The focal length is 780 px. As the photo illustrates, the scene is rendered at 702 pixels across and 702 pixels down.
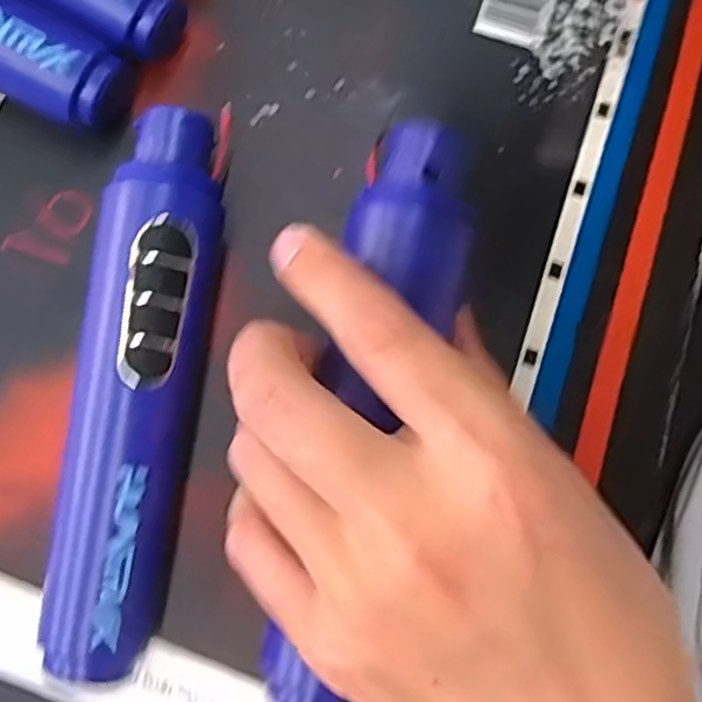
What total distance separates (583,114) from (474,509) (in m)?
0.176

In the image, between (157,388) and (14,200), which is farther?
(14,200)

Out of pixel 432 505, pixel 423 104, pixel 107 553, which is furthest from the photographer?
pixel 423 104

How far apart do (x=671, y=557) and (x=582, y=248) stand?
0.203 meters

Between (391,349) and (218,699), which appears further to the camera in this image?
(218,699)

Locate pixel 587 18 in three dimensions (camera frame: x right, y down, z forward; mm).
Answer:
(90, -127, 293)

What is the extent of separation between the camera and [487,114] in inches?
11.34

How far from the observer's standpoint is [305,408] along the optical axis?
18.7 centimetres

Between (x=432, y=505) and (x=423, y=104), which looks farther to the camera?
(x=423, y=104)

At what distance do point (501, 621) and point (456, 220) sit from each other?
0.371 ft

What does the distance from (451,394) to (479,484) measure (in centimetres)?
2.2

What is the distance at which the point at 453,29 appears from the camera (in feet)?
0.961

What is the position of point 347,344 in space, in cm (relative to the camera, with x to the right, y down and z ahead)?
(-0.1, -0.2, 19.9)

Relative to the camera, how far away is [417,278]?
0.781ft

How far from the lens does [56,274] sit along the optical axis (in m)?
0.268

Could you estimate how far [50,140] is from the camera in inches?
10.86

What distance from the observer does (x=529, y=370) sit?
272 millimetres

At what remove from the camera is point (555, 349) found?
0.907ft

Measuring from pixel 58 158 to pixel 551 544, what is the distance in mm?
211

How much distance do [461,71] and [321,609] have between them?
0.648ft

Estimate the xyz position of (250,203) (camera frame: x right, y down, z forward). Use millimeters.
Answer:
(-37, -54, 278)

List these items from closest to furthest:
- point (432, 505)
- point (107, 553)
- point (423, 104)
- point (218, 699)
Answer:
point (432, 505), point (107, 553), point (218, 699), point (423, 104)

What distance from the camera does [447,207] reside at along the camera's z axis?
9.40 inches
